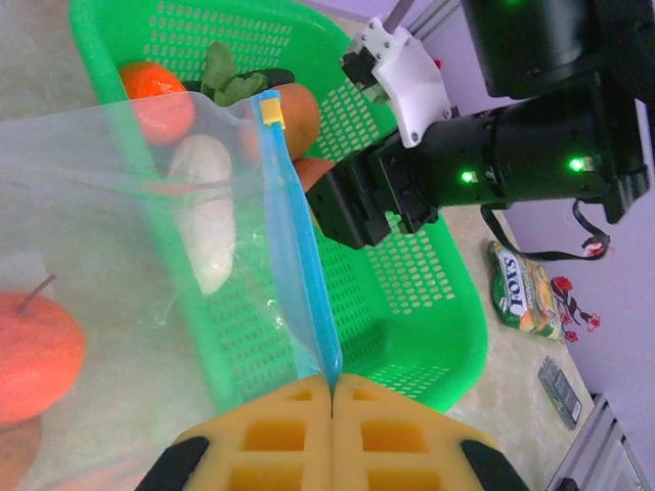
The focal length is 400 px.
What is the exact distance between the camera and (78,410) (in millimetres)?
246

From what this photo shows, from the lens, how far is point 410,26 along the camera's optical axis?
760 mm

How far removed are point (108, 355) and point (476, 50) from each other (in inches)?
11.22

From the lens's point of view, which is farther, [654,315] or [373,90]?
[654,315]

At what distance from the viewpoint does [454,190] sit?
9.60 inches

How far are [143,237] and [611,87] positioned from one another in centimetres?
30.1

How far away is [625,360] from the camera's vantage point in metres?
0.643

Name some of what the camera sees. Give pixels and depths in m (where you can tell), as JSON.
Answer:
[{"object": "red tomato", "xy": [36, 353]}, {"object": "orange", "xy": [154, 92], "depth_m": 0.295}]

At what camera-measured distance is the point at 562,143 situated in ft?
0.625

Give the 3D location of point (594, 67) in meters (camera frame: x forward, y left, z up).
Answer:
(0.173, -0.116, 0.078)

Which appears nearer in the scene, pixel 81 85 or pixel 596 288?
pixel 81 85

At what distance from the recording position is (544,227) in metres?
0.687

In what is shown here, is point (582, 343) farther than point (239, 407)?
Yes

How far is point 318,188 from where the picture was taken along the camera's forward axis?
0.276 m

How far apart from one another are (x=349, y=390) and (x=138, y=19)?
32.1cm

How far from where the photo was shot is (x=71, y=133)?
28.4 centimetres

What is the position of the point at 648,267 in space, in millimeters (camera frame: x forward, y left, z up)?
(600, -483, -34)

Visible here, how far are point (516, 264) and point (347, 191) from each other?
438mm
